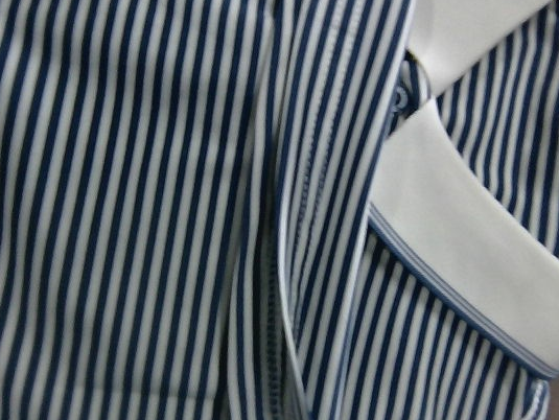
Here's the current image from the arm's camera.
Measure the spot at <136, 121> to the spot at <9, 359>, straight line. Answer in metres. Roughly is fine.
I'd say 0.09 m.
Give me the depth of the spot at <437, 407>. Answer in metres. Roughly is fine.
About 0.19 m from the camera.
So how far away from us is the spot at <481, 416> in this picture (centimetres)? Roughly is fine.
The camera is 19 cm from the spot at <481, 416>.
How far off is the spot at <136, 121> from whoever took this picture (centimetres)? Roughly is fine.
Estimated at 17 cm.
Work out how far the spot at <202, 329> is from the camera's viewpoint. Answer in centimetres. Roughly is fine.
18 cm, roughly.
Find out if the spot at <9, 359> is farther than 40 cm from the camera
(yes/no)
No.
